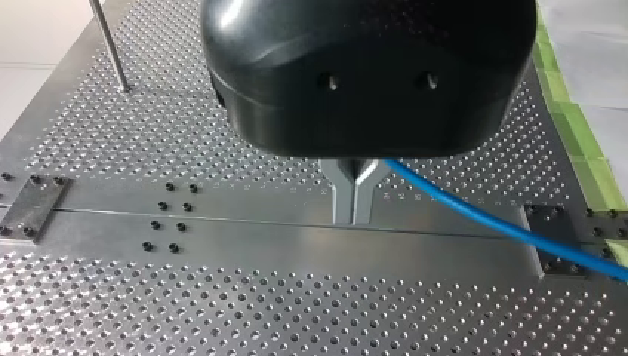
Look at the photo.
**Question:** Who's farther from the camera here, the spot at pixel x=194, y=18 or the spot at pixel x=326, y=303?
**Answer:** the spot at pixel x=194, y=18

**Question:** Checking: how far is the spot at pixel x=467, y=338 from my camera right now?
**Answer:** 45.7 centimeters

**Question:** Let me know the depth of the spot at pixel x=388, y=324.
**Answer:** 46.5 centimeters

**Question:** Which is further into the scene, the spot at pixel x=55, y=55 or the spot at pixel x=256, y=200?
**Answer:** the spot at pixel x=55, y=55

